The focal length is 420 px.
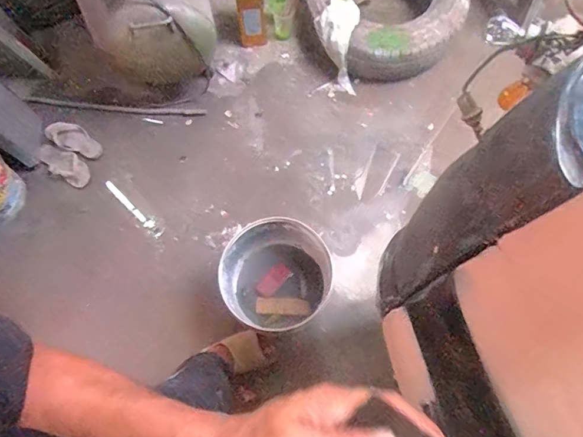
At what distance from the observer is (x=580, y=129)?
289mm

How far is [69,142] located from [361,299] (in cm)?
114.4

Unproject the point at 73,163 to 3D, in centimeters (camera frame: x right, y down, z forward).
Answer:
(-77.3, -19.6, 149.8)

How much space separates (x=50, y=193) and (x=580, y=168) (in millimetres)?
1560

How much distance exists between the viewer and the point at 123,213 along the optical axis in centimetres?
146.5

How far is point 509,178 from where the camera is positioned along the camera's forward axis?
341mm

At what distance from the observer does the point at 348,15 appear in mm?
1569

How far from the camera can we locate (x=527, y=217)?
0.320m

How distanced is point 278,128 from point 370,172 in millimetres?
389

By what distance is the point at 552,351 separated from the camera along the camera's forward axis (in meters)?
0.324

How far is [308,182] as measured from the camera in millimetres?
1514

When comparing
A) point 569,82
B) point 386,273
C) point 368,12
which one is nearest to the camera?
point 569,82

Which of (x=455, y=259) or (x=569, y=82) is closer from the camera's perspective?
(x=569, y=82)

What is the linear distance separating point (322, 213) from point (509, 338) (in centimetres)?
111.8

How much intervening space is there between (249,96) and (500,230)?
1439mm

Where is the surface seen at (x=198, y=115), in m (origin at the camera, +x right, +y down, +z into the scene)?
(-0.357, -0.394, 1.619)

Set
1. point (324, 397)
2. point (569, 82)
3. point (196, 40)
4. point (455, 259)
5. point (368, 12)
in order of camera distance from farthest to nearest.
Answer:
point (368, 12)
point (196, 40)
point (455, 259)
point (569, 82)
point (324, 397)

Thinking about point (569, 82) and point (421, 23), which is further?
point (421, 23)

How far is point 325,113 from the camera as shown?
1.637 meters

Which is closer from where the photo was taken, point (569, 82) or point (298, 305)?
point (569, 82)

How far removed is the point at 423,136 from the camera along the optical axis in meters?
1.548

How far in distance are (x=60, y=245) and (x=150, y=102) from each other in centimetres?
60.0

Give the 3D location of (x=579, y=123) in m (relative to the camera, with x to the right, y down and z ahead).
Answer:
(0.196, -0.065, 0.290)
